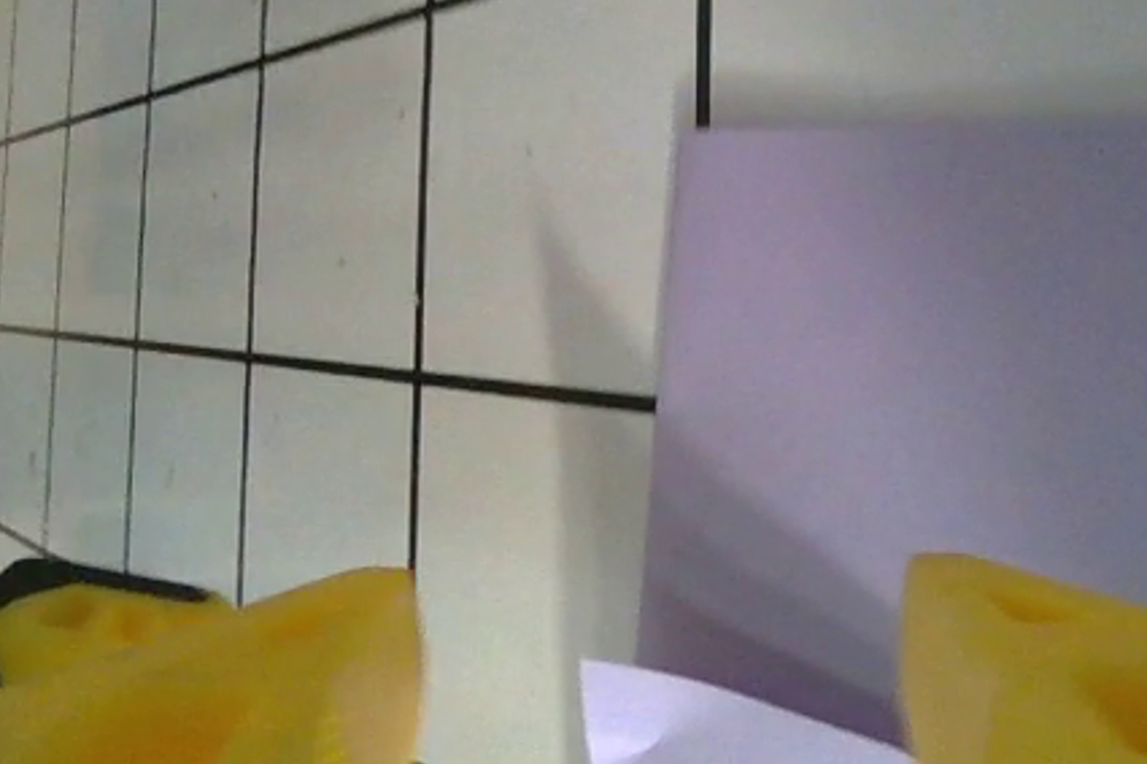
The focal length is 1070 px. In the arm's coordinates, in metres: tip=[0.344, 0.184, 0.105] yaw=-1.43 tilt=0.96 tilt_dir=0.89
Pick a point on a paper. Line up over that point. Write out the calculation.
Paper: pixel (916, 319)
Spot straight below the gripper: (1094, 527)
Offset right in the picture: about -0.027 m
Offset up in the picture: about 0.032 m
Picture right, in the arm's axes = (cos(yaw), sin(yaw)) = (cos(-1.43), sin(-1.43)) = (0.140, -0.990)
Picture up, in the arm's axes = (-sin(yaw), cos(yaw)) = (0.990, 0.140)
Move = offset right * picture right + offset up * picture up = -0.027 * (0.140, -0.990) + 0.032 * (0.990, 0.140) = (0.028, 0.031) m
Goal = tip + move = (0.344, 0.184) + (0.028, 0.031) = (0.372, 0.215) m
Length of the move = sqrt(0.028^2 + 0.031^2) = 0.042 m
Lined up to begin with (within 0.02 m)? 0.042 >= 0.02, so no
